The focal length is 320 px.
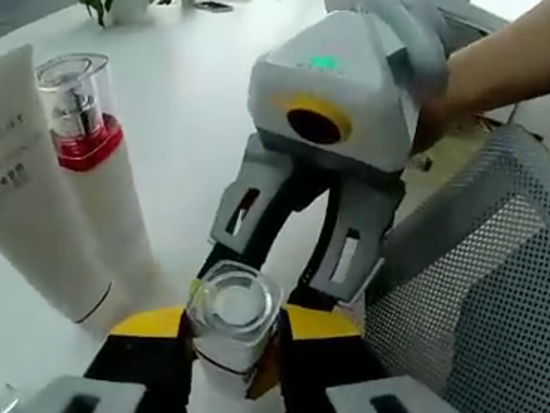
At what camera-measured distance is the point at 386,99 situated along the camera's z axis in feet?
0.325

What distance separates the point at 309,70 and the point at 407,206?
150.4 centimetres

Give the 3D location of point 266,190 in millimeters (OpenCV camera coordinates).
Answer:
(-5, -9, 164)

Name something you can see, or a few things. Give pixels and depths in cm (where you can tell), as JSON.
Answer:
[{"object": "white table", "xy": [200, 78], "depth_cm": 48.5}, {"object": "red-collared pump bottle", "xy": [88, 154], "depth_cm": 13.4}, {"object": "grey mesh chair", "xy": [497, 301]}, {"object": "tall white tube", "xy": [6, 182], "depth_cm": 9.2}]

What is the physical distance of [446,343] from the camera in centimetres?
19.4

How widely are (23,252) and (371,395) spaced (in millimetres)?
144

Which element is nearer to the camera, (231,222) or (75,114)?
(75,114)

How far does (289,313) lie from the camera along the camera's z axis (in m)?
0.111

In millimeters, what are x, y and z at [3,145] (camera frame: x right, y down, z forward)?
(-103, -20, 86)

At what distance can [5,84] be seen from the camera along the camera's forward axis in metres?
0.079

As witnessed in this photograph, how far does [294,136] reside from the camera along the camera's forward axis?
0.140m

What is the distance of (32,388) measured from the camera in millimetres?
145

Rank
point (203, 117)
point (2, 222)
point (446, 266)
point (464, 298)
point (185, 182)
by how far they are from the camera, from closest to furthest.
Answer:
point (2, 222) < point (464, 298) < point (446, 266) < point (185, 182) < point (203, 117)

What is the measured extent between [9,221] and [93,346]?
0.129 meters

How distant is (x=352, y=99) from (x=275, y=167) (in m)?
0.072

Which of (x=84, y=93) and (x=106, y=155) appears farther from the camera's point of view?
(x=106, y=155)

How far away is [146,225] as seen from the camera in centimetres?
26.5

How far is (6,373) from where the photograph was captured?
0.144 metres
